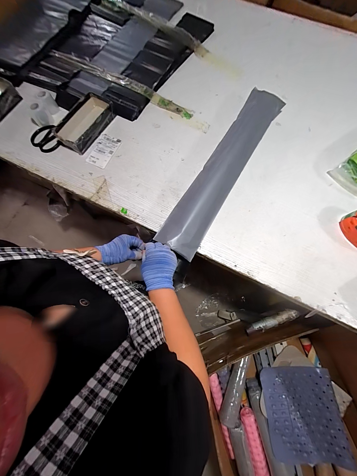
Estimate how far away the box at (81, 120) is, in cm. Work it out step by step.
Edge pixels: (105, 100), (65, 147)
Actual span ≈ 22.4 cm
Span in the image = √((105 − 65)² + (147 − 100)²) = 62 px
Focal length ≈ 190 px
Distance = focal length × actual span / span in the image = 190 × 22.4 / 62 = 68.6 cm
